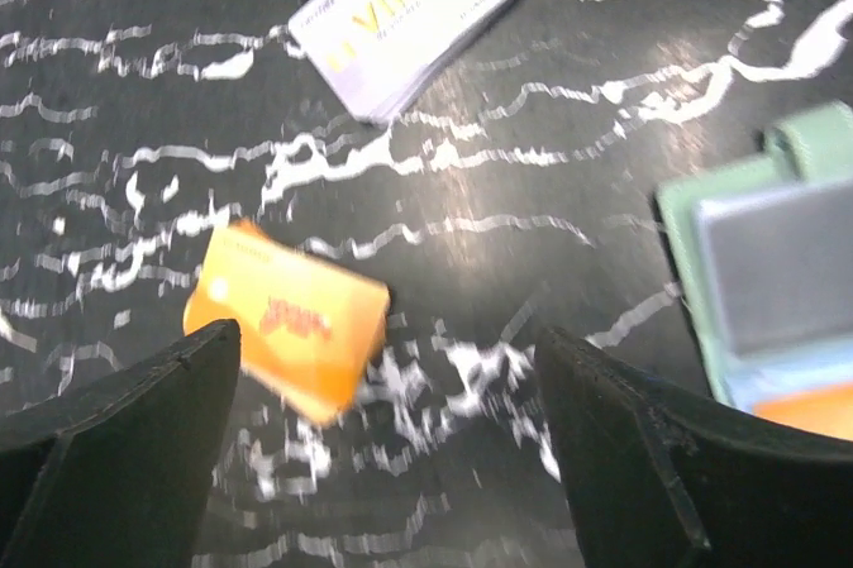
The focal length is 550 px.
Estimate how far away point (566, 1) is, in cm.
21.6
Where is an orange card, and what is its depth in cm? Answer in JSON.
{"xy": [306, 309], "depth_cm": 23.6}
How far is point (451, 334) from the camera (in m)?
0.231
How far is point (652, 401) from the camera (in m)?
0.090
